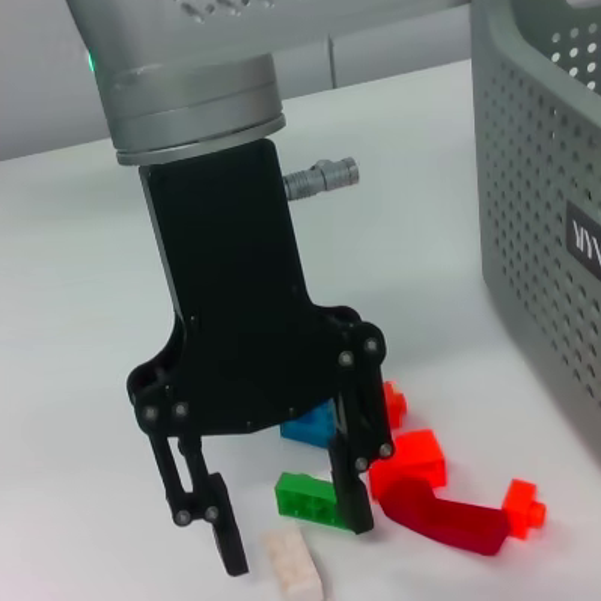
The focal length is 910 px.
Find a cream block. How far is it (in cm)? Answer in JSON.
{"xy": [292, 570], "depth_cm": 35.5}
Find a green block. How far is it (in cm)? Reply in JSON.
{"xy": [312, 496], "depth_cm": 36.5}
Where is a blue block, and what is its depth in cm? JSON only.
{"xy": [317, 428], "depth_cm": 40.8}
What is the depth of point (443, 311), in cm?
47.9
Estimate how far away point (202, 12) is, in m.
0.245
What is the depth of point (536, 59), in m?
0.331
